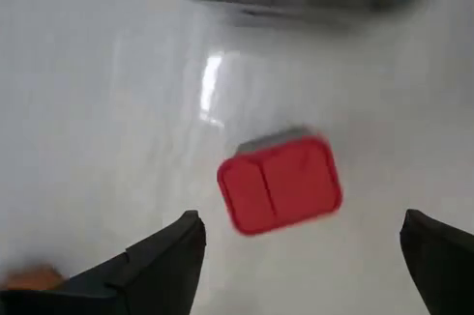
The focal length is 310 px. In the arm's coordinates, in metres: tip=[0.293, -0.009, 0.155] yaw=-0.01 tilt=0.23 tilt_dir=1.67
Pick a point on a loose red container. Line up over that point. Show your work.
Loose red container: pixel (280, 185)
Spot straight below the gripper: (295, 193)
Gap right in the image: about -0.009 m
Gap up in the image: about 0.005 m
Image right, in the arm's axes = (cos(yaw), sin(yaw)) = (cos(-0.01), sin(-0.01)) = (1.000, -0.010)
Image up, in the arm's axes = (-sin(yaw), cos(yaw)) = (0.010, 1.000)
Move = gap right * image right + gap up * image up = -0.009 * (1.000, -0.010) + 0.005 * (0.010, 1.000) = (-0.009, 0.005) m
New position = tip + move = (0.293, -0.009) + (-0.009, 0.005) = (0.284, -0.004) m
Distance to move = sqrt((-0.009)^2 + 0.005^2) = 0.010 m
Already lined up (within 0.02 m)? 0.010 < 0.02, so yes
